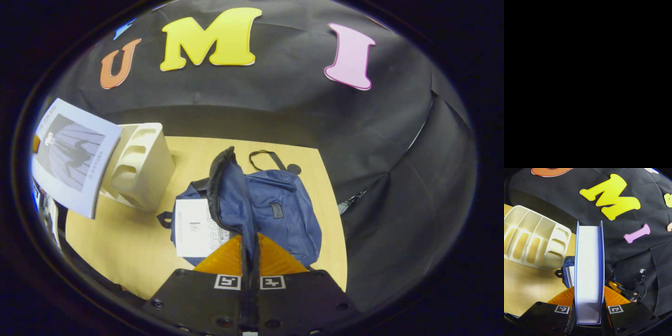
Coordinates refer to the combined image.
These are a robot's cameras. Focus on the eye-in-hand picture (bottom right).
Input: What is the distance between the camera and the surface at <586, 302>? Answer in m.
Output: 0.097
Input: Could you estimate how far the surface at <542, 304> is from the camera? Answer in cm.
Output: 6.1
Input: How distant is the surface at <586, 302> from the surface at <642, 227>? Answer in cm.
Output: 75.2
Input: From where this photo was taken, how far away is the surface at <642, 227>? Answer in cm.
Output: 56.5
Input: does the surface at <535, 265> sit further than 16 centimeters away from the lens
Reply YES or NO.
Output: YES.
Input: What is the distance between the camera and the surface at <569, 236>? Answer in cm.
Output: 40.5
